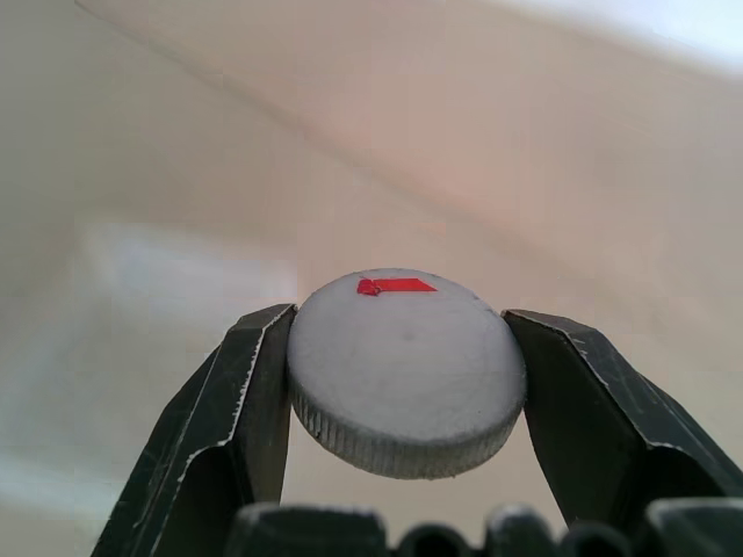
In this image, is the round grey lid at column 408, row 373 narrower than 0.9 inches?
No.
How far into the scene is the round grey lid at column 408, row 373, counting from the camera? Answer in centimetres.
8.1
